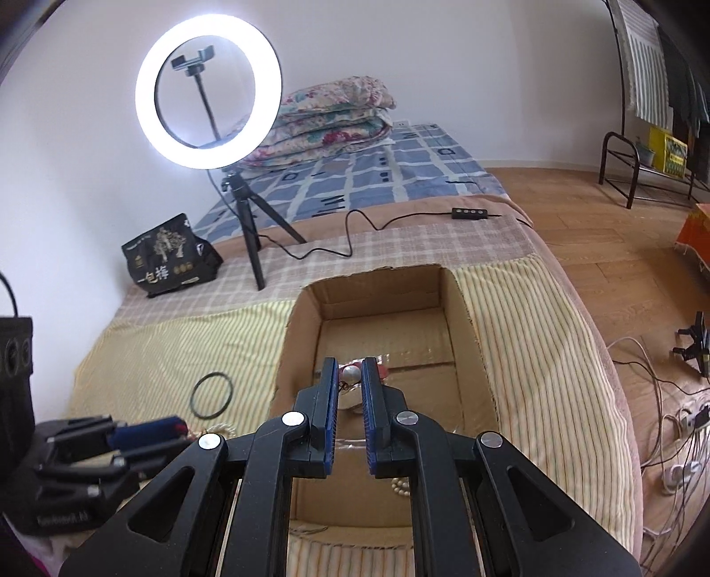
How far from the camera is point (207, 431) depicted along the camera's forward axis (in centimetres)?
26.4

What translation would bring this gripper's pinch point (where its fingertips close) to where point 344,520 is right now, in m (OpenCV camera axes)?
(-0.005, 0.154, 0.044)

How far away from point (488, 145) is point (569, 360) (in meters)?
1.561

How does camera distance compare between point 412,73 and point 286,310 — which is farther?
point 412,73

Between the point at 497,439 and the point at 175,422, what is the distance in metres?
0.177

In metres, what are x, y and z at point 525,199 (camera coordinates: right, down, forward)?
(0.847, -0.463, 1.058)

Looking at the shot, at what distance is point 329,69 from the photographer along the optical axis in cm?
109.7

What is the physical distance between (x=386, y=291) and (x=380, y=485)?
8.14 inches

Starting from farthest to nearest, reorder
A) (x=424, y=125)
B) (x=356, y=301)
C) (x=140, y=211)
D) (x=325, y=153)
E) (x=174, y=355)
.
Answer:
(x=424, y=125) > (x=325, y=153) > (x=140, y=211) > (x=174, y=355) > (x=356, y=301)

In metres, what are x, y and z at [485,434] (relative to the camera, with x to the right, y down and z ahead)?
(0.041, 0.042, 0.067)

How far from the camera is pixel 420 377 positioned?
260 millimetres

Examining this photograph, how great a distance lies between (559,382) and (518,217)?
0.340 meters

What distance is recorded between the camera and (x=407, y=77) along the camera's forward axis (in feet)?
3.592

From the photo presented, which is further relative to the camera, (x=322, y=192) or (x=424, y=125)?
(x=424, y=125)

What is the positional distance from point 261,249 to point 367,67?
126.7 centimetres

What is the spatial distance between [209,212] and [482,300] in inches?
40.47

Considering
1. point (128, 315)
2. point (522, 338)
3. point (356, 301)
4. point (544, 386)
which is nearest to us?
point (544, 386)

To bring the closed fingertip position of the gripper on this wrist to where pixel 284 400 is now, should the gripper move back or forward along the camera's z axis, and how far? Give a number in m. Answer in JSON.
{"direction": "forward", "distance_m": 0.099}

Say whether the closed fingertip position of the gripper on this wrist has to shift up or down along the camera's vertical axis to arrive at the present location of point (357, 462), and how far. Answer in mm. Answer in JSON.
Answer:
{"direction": "down", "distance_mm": 113}

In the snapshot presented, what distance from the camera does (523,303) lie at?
0.936ft

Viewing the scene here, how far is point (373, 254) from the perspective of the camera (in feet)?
1.434

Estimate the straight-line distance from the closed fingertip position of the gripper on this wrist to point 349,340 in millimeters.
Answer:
186

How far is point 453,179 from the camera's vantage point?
62.4 centimetres

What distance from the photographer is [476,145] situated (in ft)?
4.309

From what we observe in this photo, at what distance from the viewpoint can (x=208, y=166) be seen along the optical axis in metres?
0.360

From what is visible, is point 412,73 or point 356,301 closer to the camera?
point 356,301

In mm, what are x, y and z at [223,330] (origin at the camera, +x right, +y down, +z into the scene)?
(-193, 54, 385)
